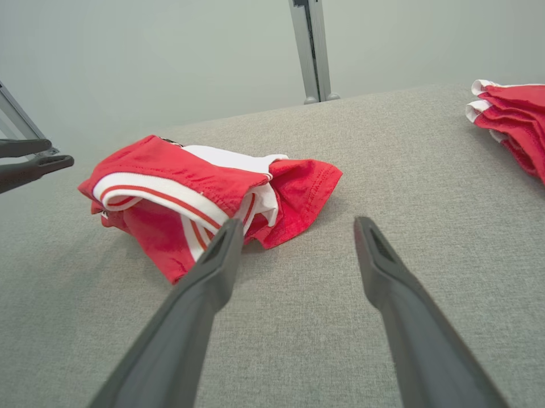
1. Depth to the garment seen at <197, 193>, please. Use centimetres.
19.9 cm, roughly.
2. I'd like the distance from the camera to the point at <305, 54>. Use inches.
29.8 in or so.
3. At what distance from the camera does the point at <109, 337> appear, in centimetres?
Depth: 23.8 cm.
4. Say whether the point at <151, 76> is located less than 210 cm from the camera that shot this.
yep
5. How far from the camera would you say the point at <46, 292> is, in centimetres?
I'd say 28.9 cm.
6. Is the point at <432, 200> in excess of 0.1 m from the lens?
yep
